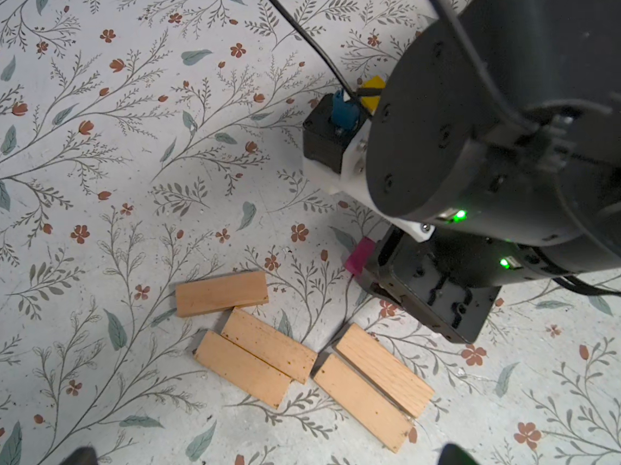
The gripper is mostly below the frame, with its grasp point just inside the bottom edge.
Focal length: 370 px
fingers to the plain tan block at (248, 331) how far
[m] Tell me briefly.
Around 0.193 metres, I'd say.
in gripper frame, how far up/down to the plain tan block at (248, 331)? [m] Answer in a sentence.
Go 0.091 metres down.
